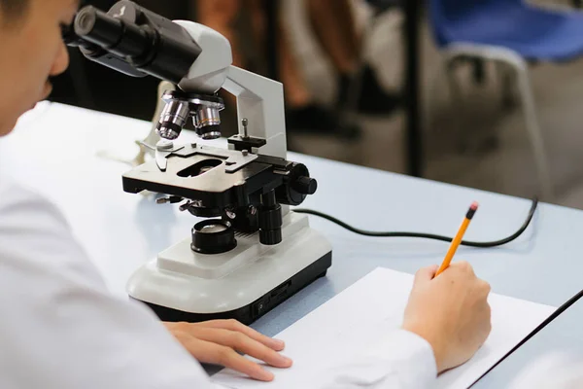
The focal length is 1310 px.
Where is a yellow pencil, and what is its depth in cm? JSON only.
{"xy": [458, 238], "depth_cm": 134.4}
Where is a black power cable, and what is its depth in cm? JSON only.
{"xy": [428, 234], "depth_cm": 153.4}
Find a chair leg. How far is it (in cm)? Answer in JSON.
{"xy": [534, 132], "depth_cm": 277.3}
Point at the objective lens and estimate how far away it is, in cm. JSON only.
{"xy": [173, 119], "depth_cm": 130.7}
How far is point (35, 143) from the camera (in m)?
1.892
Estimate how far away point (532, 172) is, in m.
3.051
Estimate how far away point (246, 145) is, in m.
1.430
